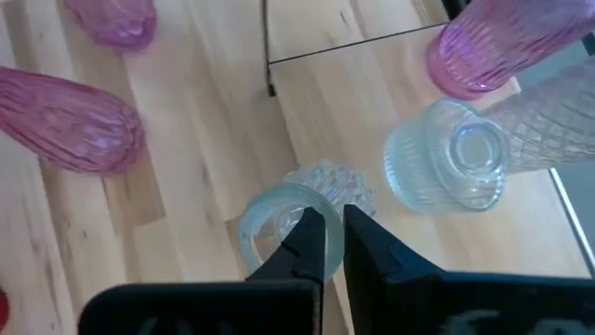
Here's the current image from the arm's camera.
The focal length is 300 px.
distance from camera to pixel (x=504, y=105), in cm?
about 19.9 cm
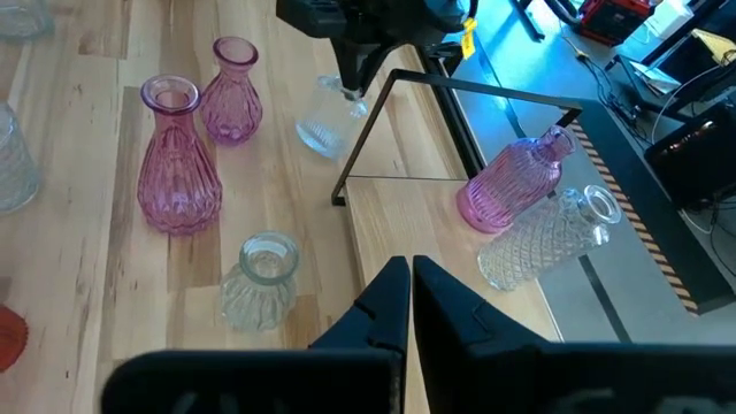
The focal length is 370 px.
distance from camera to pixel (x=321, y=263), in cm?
about 37.3 cm
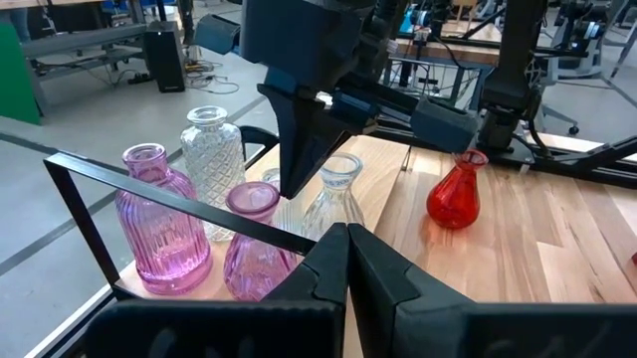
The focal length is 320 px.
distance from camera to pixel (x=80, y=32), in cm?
about 276.0 cm
